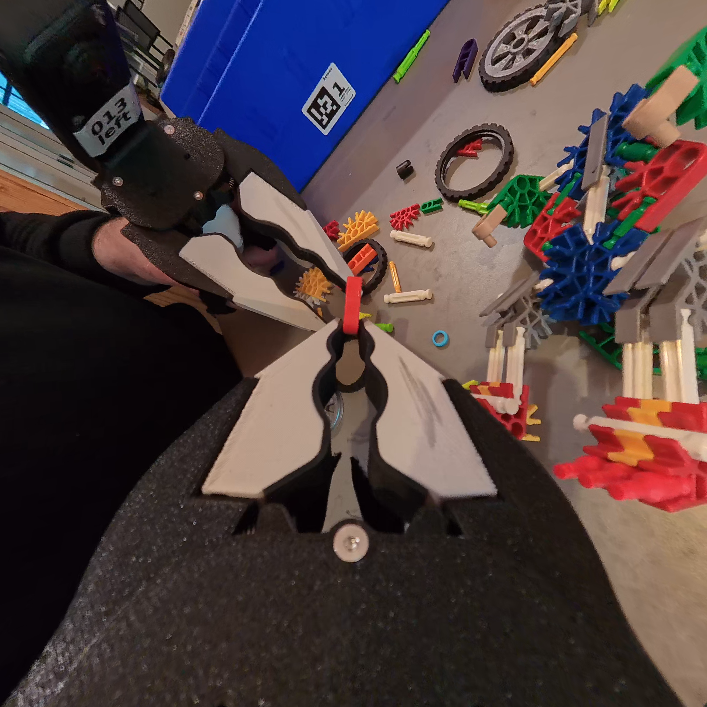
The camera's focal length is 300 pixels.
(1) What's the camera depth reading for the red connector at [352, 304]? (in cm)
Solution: 12.5 centimeters.
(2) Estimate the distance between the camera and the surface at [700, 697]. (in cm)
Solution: 9.4 centimeters.
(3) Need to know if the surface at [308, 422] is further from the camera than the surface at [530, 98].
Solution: No.
